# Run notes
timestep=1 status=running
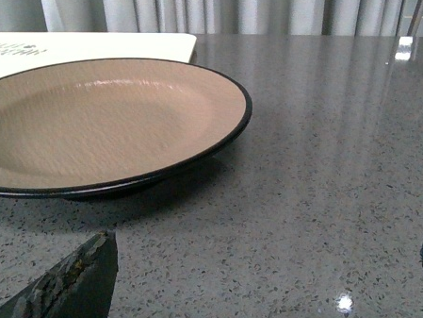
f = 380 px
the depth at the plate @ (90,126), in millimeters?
Depth: 314 mm.
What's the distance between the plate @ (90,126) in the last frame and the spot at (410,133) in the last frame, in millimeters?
The distance is about 284 mm.
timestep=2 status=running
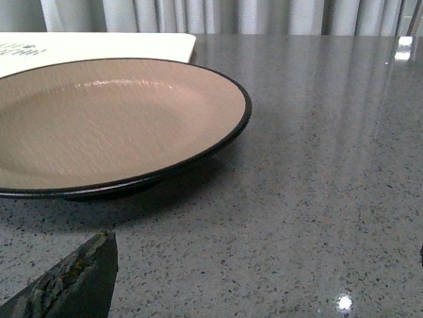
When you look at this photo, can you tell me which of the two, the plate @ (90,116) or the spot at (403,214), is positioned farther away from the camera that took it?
It would be the plate @ (90,116).
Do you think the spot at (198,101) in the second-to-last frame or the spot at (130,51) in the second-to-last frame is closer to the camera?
The spot at (198,101) in the second-to-last frame is in front.
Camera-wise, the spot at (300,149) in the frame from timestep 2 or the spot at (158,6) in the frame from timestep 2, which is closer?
The spot at (300,149) in the frame from timestep 2, by the look of it.
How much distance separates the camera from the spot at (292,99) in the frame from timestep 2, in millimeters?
It's 410 mm away.
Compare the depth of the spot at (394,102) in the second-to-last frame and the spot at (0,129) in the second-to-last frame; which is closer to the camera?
Looks like the spot at (0,129) in the second-to-last frame.
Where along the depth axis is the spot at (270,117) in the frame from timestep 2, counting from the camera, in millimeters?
Depth: 370 mm.
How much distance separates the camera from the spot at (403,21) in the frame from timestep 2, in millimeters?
The depth is 699 mm.
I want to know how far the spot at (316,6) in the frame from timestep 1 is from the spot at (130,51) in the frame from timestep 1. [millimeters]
They're about 344 mm apart.
